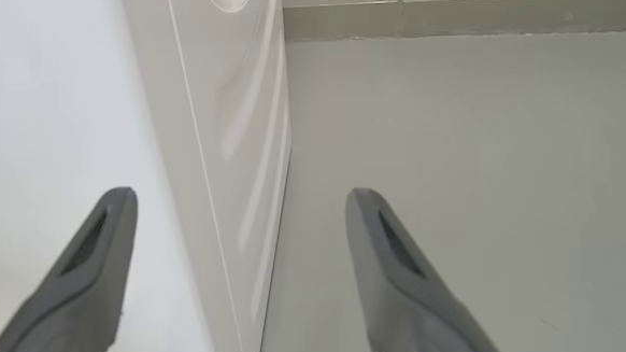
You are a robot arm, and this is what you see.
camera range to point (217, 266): 342 millimeters
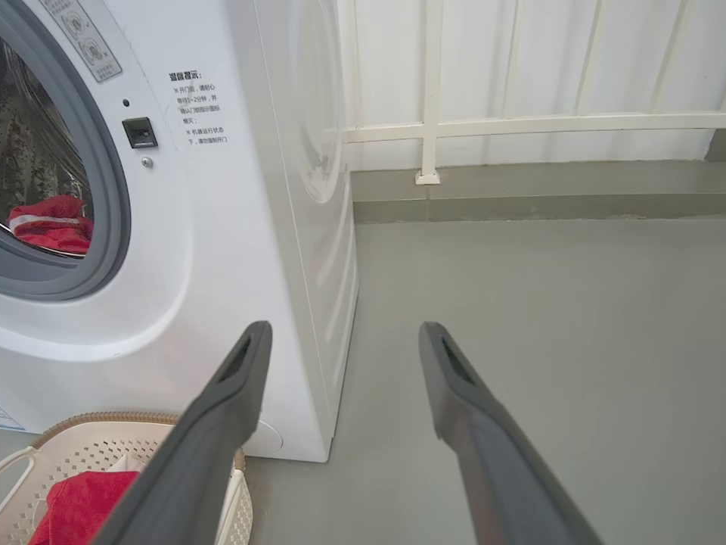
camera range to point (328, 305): 503 millimeters
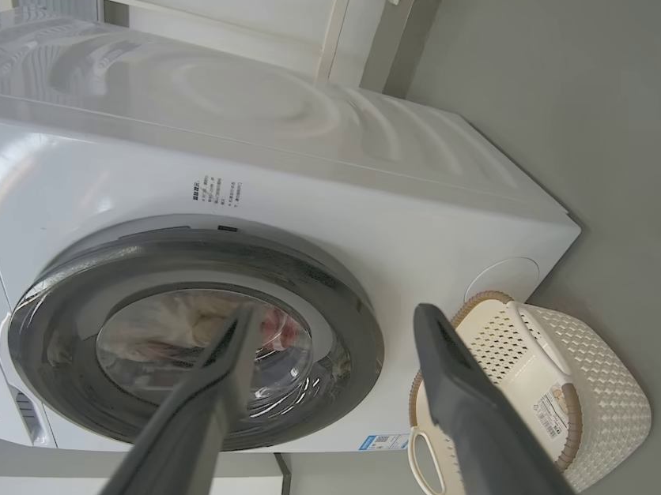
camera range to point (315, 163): 429 millimeters
